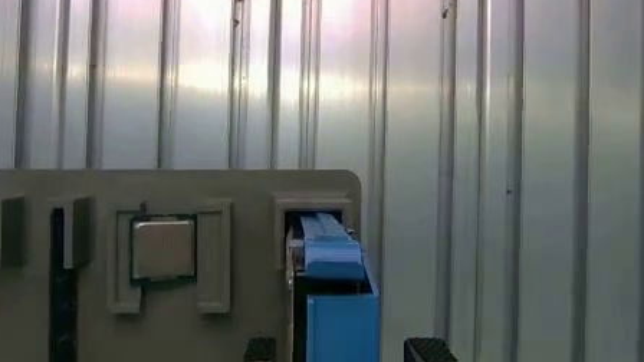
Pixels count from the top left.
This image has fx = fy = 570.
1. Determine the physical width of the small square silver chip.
Maybe 3.3 cm.
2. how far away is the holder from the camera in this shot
Approximately 30.7 cm.
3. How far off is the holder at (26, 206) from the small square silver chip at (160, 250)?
Somewhere around 7.8 cm.
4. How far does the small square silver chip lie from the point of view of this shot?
Roughly 30.1 cm from the viewpoint.
